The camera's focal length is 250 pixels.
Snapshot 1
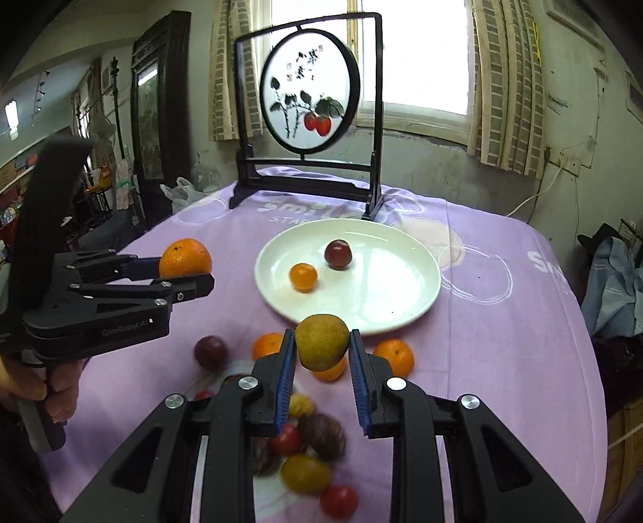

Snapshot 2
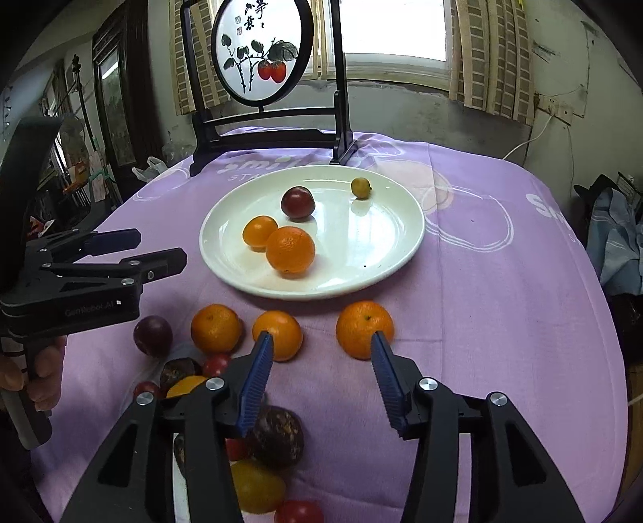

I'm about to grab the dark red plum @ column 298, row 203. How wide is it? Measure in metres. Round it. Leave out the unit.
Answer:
0.04
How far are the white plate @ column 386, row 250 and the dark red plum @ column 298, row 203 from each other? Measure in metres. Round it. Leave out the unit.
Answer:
0.11
